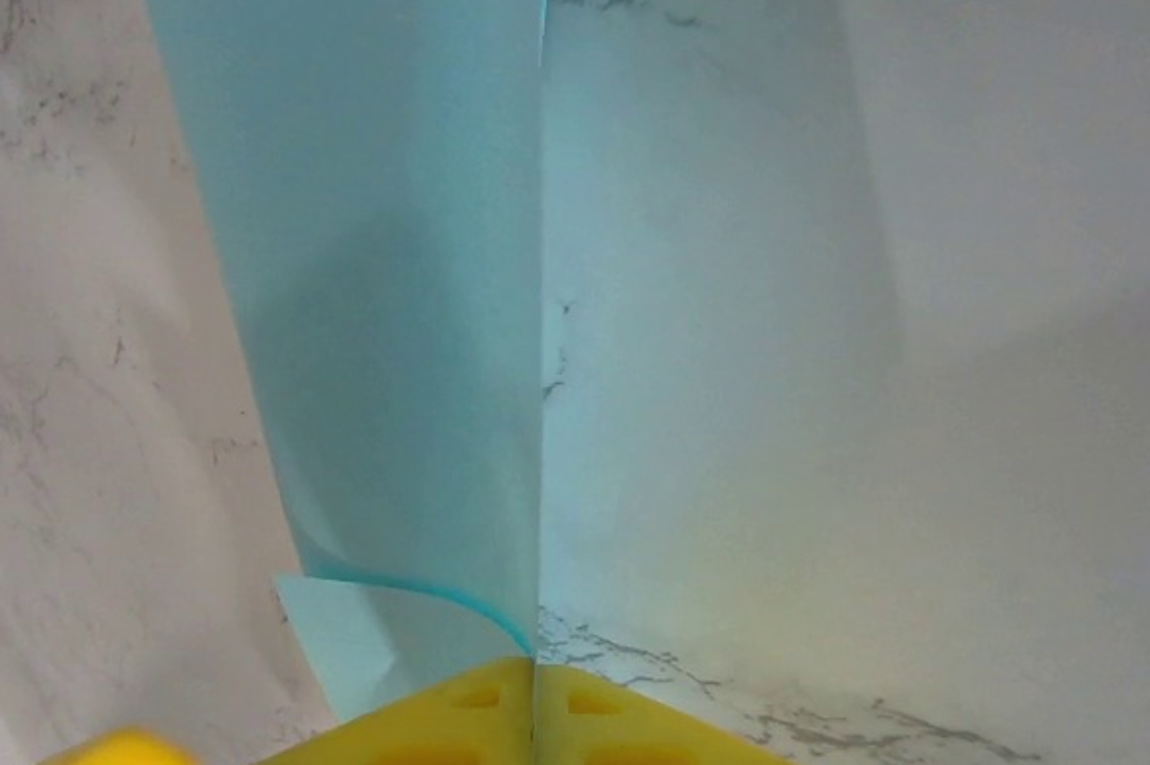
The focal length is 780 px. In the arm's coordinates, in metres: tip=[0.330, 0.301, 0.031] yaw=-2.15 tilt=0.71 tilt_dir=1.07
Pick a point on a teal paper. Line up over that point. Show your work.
Teal paper: at (354, 68)
Spot straight below the gripper: (618, 628)
Gap right in the image: about -0.042 m
Gap up in the image: about 0.067 m
Image right, in the arm's axes = (cos(yaw), sin(yaw)) = (cos(-2.15), sin(-2.15)) = (-0.547, -0.837)
Image up, in the arm's axes = (-sin(yaw), cos(yaw)) = (0.837, -0.547)
Move = gap right * image right + gap up * image up = -0.042 * (-0.547, -0.837) + 0.067 * (0.837, -0.547) = (0.079, -0.001) m
Goal = tip + move = (0.330, 0.301) + (0.079, -0.001) = (0.409, 0.300) m
Length of the move = sqrt(0.079^2 + (-0.001)^2) = 0.079 m
Already lined up (within 0.02 m)? 0.079 >= 0.02, so no
